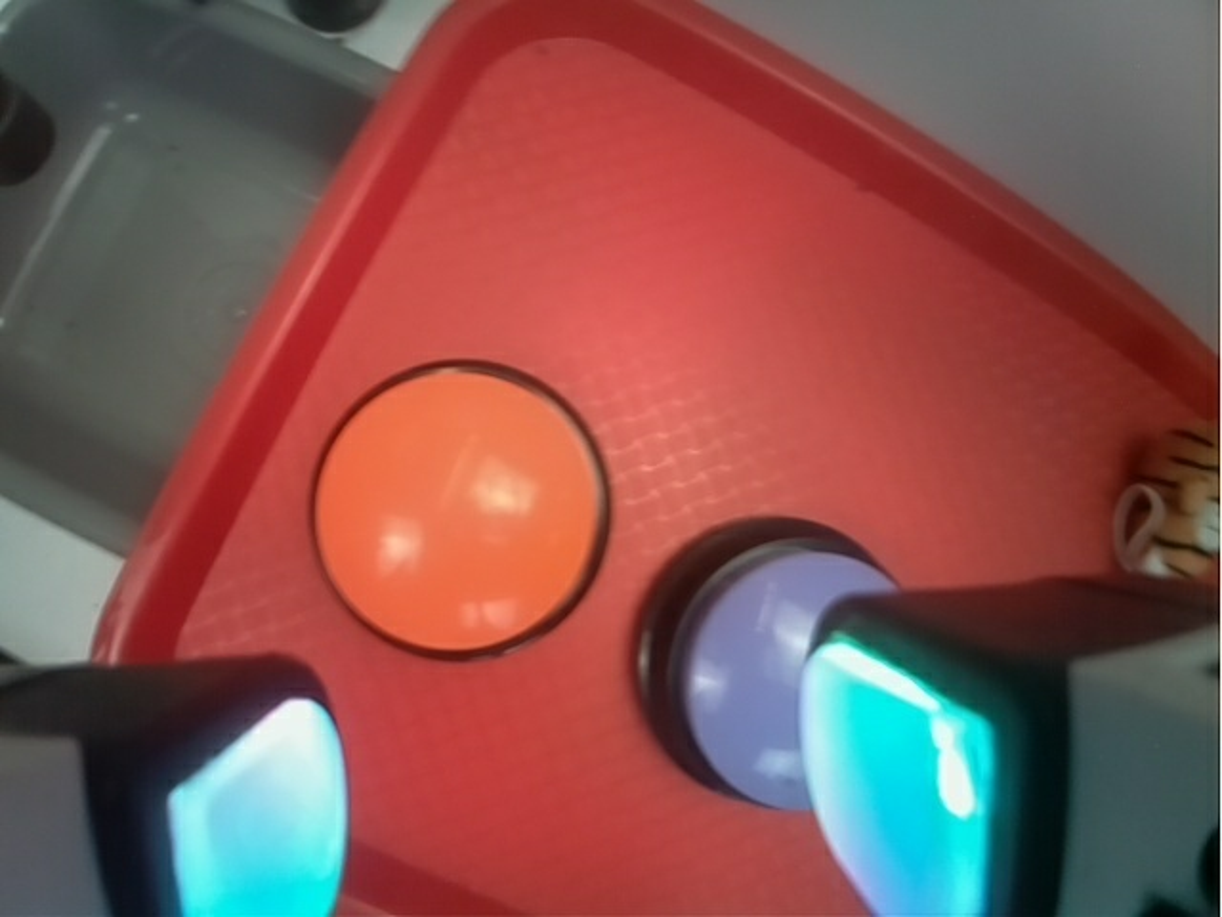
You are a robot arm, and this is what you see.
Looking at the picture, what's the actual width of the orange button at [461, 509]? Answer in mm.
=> 73 mm
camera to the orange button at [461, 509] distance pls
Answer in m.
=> 0.156 m
